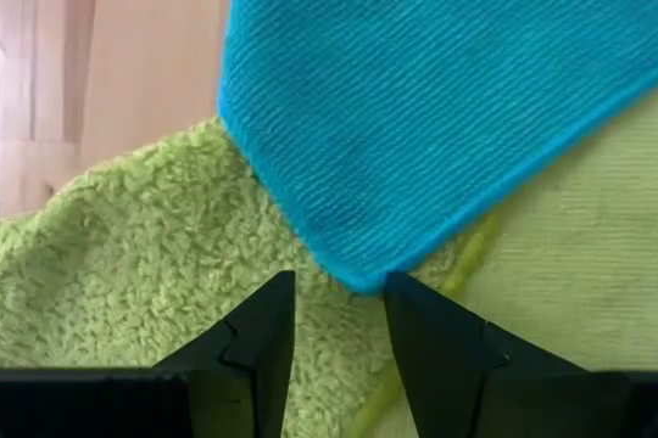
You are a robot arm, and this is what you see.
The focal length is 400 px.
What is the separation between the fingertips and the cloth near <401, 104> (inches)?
2.1
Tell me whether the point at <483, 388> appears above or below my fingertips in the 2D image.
below
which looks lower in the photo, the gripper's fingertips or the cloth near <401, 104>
the gripper's fingertips
